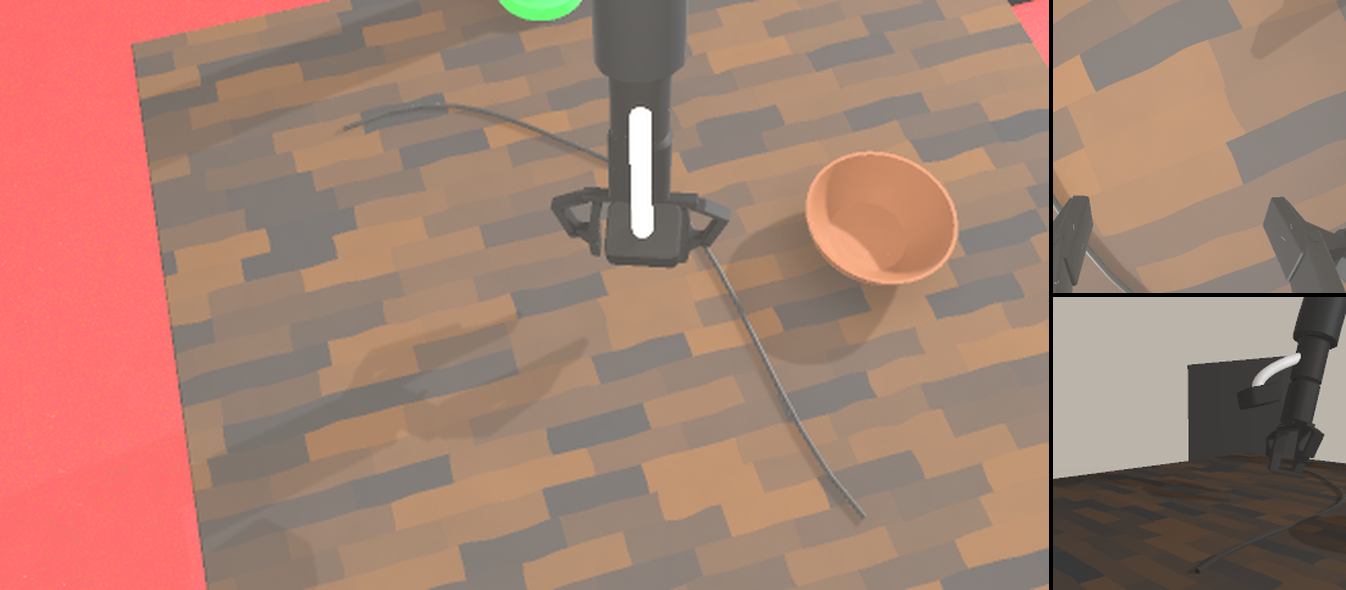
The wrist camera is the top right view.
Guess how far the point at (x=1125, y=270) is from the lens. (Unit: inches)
Approximately 5 inches.
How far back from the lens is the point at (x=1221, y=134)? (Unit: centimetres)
Approximately 13 centimetres.
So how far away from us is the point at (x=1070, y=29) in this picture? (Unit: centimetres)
Approximately 12 centimetres.
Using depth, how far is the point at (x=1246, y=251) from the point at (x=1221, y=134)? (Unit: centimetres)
Approximately 6 centimetres.
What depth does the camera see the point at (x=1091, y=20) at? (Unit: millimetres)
Approximately 118 millimetres.
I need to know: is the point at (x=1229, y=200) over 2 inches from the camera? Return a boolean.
True
